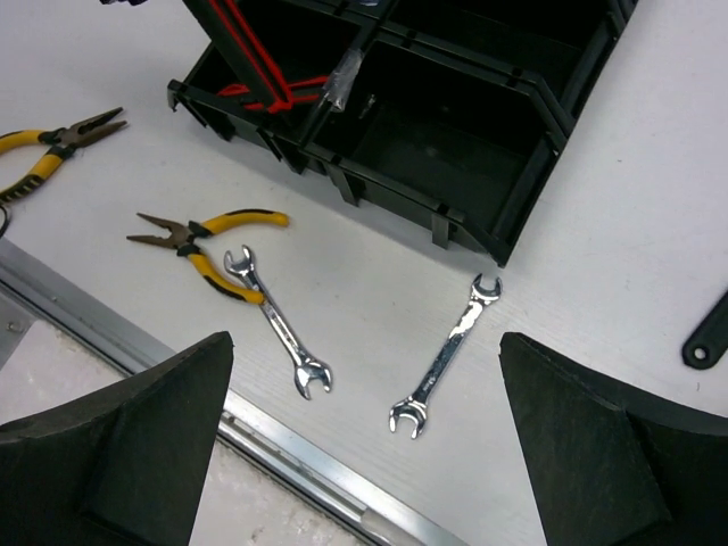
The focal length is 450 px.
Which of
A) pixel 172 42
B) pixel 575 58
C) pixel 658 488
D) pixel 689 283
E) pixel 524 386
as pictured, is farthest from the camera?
pixel 172 42

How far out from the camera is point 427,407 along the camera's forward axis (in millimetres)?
353

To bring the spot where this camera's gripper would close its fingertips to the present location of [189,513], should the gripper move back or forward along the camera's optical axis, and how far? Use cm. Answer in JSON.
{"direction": "back", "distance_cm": 3.4}

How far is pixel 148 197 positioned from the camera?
437 millimetres

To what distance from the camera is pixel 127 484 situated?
8.6cm

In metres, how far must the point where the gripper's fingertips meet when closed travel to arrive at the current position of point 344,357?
0.230

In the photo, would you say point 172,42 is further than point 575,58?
Yes

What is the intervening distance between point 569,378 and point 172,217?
0.410 meters

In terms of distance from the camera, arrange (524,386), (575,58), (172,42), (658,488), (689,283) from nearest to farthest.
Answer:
(658,488) → (524,386) → (689,283) → (575,58) → (172,42)

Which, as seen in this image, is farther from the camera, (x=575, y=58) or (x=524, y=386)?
(x=575, y=58)

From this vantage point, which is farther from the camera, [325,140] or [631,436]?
[325,140]

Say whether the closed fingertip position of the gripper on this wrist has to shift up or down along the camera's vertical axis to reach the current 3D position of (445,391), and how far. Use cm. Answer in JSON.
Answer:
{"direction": "down", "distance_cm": 6.8}

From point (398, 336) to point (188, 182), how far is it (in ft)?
0.831

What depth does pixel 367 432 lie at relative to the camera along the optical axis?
35.6cm

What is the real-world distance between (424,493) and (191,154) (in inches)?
14.76

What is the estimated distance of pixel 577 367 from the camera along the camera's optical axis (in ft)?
0.354

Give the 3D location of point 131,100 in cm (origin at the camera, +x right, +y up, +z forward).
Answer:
(-25.2, 18.6, 46.9)

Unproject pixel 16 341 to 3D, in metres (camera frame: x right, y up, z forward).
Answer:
(-0.330, -0.061, 0.413)

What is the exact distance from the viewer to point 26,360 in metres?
0.408

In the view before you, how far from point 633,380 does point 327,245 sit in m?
0.268

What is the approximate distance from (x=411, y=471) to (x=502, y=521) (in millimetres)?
74

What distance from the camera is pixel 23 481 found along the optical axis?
0.060 meters

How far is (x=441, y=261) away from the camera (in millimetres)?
381

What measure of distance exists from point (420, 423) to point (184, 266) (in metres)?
0.253

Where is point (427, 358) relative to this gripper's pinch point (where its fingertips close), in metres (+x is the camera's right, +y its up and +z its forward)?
(0.048, -0.044, 0.214)

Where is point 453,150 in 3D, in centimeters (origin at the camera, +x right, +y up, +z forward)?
(7.5, 11.3, 40.2)

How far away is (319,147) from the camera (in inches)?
13.20
